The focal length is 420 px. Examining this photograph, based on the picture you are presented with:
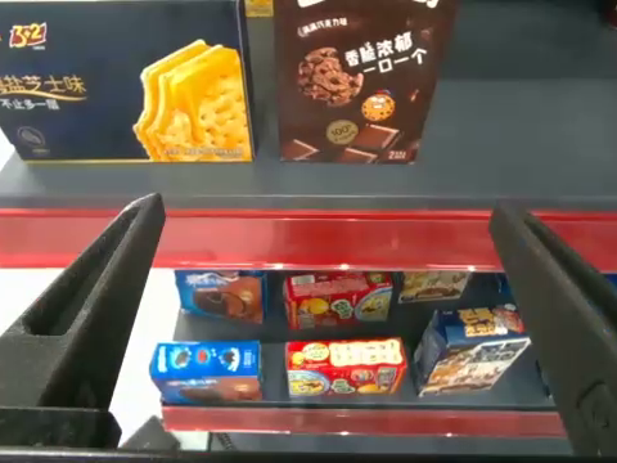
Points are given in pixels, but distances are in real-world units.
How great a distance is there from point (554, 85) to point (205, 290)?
0.50 metres

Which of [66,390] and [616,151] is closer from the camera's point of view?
[66,390]

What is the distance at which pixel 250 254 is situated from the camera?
28.4 centimetres

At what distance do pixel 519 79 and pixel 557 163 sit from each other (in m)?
0.10

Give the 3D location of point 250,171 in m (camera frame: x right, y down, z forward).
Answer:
(-0.040, -0.040, 0.284)

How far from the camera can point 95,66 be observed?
0.800 feet

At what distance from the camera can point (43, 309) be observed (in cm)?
8.0

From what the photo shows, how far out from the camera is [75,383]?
0.07 meters

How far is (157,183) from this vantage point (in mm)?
275

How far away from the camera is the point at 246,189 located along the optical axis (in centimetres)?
27.2

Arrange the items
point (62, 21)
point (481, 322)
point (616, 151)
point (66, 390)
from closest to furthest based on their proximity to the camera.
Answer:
point (66, 390) < point (62, 21) < point (616, 151) < point (481, 322)

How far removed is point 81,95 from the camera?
0.26 metres

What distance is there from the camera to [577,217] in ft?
0.88

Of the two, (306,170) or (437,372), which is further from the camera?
(437,372)

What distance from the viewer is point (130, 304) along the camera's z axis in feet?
0.33

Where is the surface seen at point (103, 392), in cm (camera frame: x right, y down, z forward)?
(-4.4, 3.4, 8.6)

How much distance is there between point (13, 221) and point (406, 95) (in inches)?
10.54

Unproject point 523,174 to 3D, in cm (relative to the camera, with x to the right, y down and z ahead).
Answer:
(14.6, -3.9, 28.8)

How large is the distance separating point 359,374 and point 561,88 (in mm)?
392

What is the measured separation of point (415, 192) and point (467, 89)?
13.3cm

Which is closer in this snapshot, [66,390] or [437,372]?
[66,390]

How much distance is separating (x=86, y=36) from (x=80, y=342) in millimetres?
221

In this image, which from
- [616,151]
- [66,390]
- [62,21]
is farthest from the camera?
[616,151]
